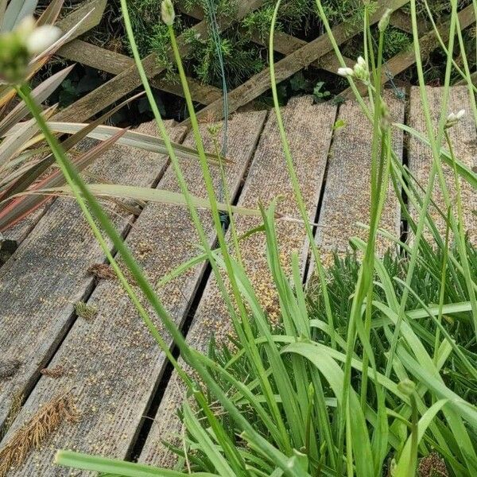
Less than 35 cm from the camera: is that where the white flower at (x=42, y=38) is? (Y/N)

N

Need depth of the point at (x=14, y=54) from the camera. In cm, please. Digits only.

47.9

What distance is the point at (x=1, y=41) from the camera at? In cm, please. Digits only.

48.1

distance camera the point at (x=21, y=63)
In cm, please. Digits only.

48.2

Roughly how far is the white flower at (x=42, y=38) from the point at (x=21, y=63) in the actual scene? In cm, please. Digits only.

1.8

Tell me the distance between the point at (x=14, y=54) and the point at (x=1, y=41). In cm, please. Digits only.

1.0

